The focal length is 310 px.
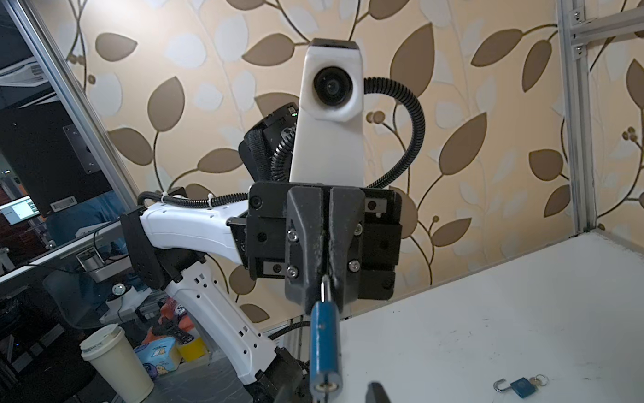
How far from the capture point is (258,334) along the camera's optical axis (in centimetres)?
50.7

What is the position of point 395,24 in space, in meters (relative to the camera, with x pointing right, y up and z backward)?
(0.155, 0.345, -0.668)

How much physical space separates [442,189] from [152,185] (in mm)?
698

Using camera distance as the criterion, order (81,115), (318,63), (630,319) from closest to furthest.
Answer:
(318,63)
(630,319)
(81,115)

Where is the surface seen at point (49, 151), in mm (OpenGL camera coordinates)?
(-643, 107, -765)

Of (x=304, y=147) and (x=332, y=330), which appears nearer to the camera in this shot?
(x=332, y=330)

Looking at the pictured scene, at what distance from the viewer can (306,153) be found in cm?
20.1

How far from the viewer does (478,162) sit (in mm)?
747

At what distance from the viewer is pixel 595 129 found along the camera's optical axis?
0.68 metres

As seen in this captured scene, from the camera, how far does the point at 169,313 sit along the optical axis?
99.2cm

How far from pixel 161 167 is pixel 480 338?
0.77m

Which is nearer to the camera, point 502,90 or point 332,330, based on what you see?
point 332,330

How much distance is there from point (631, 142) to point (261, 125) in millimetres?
757

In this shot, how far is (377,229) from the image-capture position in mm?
207

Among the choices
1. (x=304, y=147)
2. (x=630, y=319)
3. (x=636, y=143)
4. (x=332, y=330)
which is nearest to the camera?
(x=332, y=330)

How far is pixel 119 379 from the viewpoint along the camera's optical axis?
742 mm

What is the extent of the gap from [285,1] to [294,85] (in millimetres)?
147

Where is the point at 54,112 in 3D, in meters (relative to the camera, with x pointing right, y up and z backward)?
(-0.634, 0.194, -0.773)

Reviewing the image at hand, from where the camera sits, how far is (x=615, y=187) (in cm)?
67.2

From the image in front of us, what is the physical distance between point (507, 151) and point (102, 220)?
1075 millimetres

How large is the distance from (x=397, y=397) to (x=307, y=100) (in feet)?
1.75

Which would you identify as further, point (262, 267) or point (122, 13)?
point (122, 13)

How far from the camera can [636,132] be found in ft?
1.94
